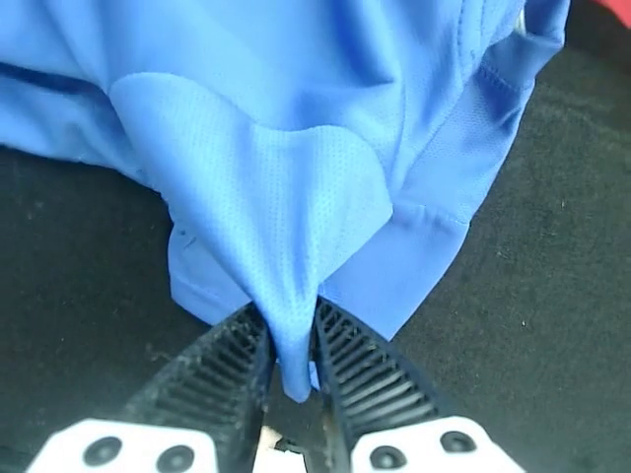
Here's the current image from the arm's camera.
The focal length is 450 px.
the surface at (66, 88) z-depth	18.2 cm
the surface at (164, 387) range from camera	8.8 cm
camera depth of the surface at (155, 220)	21.5 cm
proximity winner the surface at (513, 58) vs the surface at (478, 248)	the surface at (513, 58)
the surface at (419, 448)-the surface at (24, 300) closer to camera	the surface at (419, 448)
